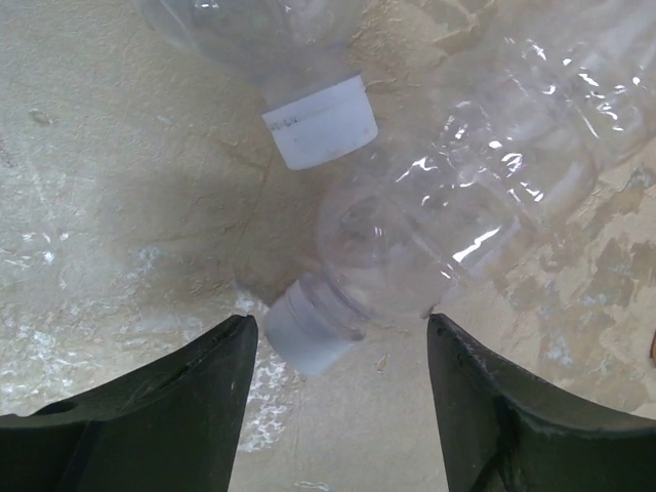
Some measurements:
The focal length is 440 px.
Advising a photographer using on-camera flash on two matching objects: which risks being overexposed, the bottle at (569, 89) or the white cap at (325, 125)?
the white cap
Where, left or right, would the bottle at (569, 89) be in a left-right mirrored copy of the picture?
left
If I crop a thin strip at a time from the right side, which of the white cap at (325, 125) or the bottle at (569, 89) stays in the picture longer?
the white cap
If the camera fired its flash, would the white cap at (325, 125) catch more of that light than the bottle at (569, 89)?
yes
